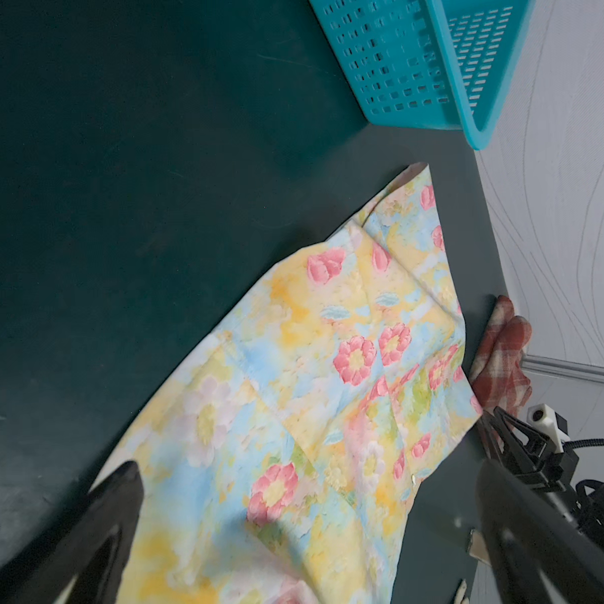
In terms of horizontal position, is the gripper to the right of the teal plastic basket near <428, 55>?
no
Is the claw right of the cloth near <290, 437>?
yes
